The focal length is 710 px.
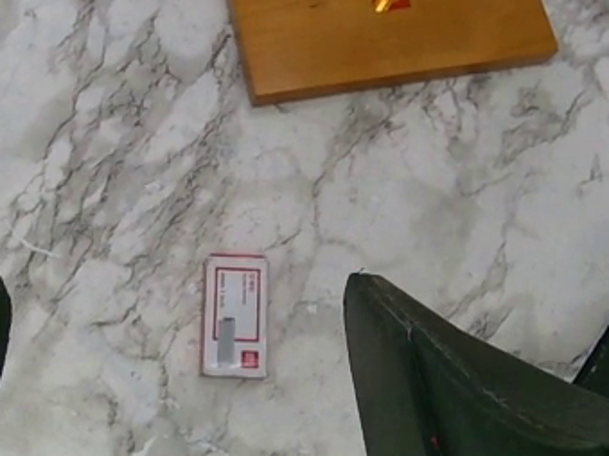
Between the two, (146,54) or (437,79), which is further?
(437,79)

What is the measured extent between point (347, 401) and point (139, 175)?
18.5cm

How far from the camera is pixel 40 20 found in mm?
441

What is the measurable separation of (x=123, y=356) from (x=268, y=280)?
3.85 inches

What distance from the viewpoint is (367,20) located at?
1.540ft

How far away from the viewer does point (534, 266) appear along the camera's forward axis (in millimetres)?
471

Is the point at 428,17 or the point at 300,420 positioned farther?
the point at 428,17

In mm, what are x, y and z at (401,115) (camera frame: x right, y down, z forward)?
(63, -75, 478)

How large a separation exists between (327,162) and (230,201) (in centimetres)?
6.9

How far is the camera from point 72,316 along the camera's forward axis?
401 millimetres

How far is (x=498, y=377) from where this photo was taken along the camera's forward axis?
0.307 feet

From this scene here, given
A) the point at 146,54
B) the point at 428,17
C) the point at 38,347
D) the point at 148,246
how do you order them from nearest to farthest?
the point at 38,347, the point at 148,246, the point at 146,54, the point at 428,17

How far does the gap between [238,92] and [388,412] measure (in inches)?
14.24

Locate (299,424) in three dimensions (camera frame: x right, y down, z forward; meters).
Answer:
(-0.004, 0.114, 0.415)

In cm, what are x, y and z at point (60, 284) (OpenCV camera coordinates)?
(-14.5, 3.4, 40.4)

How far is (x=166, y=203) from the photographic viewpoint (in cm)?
42.9

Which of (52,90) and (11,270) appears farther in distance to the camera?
(52,90)

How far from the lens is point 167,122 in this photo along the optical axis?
443 mm

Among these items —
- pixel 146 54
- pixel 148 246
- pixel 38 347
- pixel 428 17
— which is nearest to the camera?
pixel 38 347

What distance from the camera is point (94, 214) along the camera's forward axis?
41.8 cm

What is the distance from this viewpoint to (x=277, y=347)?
423mm

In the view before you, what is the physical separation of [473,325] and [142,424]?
0.209 metres

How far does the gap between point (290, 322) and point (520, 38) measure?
0.247m
